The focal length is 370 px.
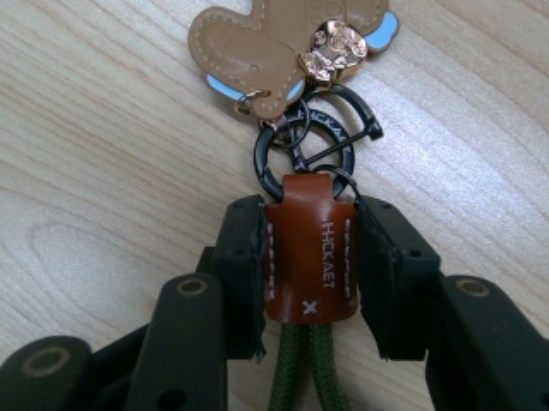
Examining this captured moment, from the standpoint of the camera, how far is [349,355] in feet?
0.374

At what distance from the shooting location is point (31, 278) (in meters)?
0.115

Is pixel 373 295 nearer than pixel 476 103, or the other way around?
pixel 373 295

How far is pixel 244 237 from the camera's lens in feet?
0.248

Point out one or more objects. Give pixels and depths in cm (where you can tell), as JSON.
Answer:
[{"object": "green cord", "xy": [321, 362]}, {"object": "black ring", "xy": [318, 142]}, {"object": "tan leather charm", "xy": [275, 40], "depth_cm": 10.2}]

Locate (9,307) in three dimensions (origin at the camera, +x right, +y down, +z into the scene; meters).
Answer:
(-0.082, 0.032, 0.116)

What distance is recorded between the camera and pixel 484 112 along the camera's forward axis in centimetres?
10.8

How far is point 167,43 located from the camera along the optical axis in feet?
0.358

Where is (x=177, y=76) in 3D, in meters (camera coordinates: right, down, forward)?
(-0.028, -0.038, 0.110)

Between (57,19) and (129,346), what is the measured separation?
9.8 centimetres

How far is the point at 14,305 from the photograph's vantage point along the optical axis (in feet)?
0.379

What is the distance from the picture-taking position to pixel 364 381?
114 mm

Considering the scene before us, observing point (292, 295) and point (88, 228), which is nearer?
point (292, 295)

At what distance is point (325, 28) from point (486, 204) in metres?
0.070

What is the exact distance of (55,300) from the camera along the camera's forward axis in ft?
0.377

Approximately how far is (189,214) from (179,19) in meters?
0.057

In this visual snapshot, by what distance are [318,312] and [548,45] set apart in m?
0.101

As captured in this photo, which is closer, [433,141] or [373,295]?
[373,295]
